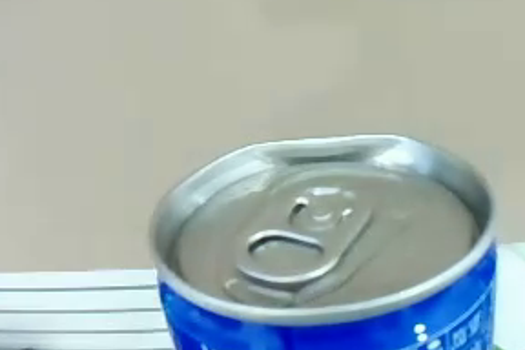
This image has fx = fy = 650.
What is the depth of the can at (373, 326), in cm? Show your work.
Real size: about 4.5 cm
Endpoints: (174, 342), (490, 318)
Size in pixels = sqrt((490 - 174)^2 + (342 - 318)^2) = 317 px
Depth = focal length * real size / size in pixels = 650 * 4.5 / 317 = 9.2 cm
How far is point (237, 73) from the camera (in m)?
0.369
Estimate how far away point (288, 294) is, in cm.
8.2
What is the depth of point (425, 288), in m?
0.079
